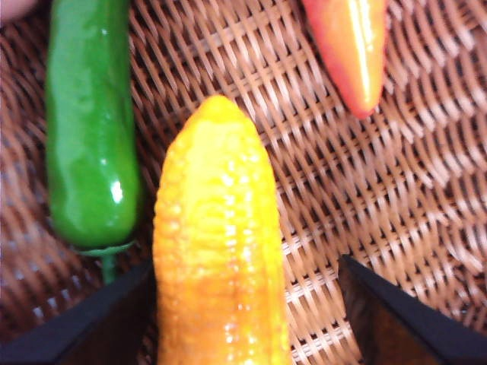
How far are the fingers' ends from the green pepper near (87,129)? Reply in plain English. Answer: Distance is 7.2cm.
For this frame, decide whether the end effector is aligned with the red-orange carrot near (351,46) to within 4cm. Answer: No
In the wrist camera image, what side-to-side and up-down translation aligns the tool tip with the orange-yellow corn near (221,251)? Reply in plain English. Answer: Go 0.9cm to the left and 2.0cm up.
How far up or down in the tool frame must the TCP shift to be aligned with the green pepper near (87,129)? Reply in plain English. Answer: Shift 4.8cm up.
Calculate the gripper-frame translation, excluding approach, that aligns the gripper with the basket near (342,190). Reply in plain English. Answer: Correction is 3.8cm to the right and 1.7cm up.
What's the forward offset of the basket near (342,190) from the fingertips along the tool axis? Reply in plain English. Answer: Still 3.1cm.
